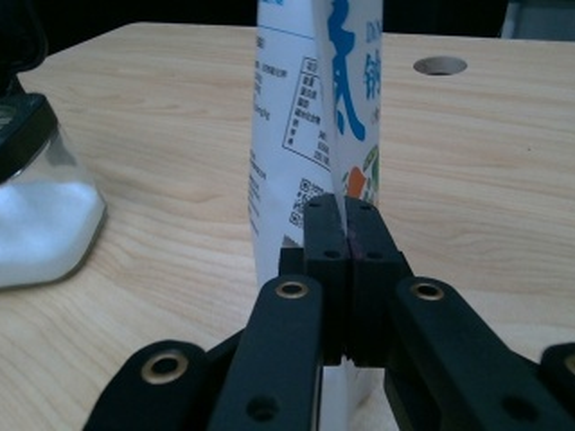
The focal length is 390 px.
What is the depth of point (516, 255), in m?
0.191
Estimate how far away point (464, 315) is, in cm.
6.6
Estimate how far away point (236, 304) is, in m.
0.190
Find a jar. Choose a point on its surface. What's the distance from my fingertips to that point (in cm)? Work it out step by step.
Where the fingertips would meet: at (335, 238), depth ≈ 11.2 cm
Jar: at (13, 198), depth ≈ 21.1 cm
Forward = object depth - fingertip depth = 21.1 - 11.2 = 9.9 cm
Right of the fingertips ≈ -16.7 cm
Down from the fingertips ≈ -1.6 cm
Straight-line distance = √(forward² + right² + down²) = √(9.9² + (-16.7)² + (-1.6)²) = 19.5 cm
